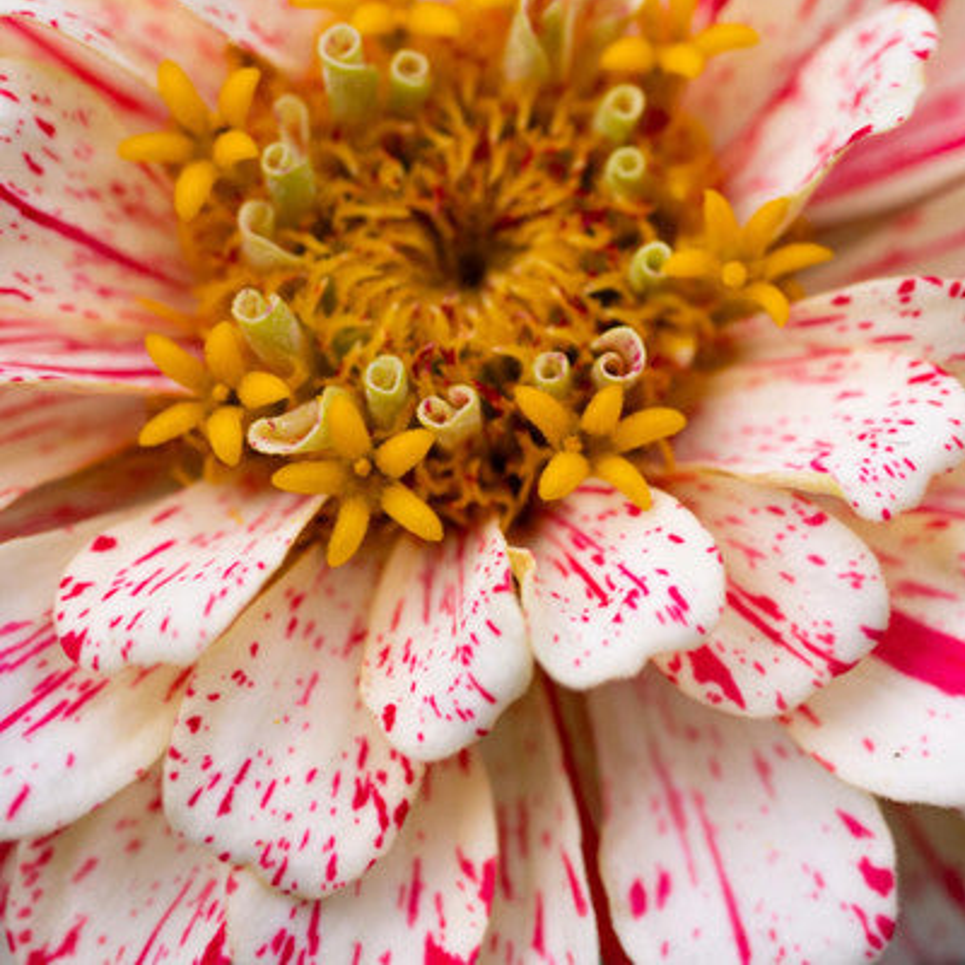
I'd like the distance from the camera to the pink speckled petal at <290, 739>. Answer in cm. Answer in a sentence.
Seen from the camera, the pink speckled petal at <290, 739> lies at a depth of 10.2 centimeters.
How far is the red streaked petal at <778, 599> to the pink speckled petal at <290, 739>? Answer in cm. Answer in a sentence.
Taking depth into account, the red streaked petal at <778, 599> and the pink speckled petal at <290, 739> are 1.9 centimeters apart.
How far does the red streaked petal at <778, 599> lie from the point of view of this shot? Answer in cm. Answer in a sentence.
The z-distance from the camera to the red streaked petal at <778, 599> is 10.2 centimeters.
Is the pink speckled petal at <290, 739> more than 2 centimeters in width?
No.
